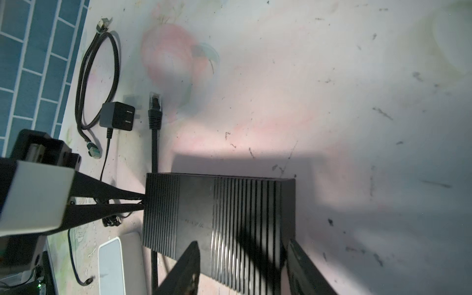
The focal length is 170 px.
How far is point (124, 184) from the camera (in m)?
0.248
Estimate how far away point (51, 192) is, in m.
0.079
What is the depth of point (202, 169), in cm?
16.5
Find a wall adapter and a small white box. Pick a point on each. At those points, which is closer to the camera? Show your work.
Wall adapter: at (117, 113), depth ≈ 23.2 cm
Small white box: at (122, 280), depth ≈ 19.1 cm
Compare the depths: 19.1 < 23.2
Closer to the camera: small white box
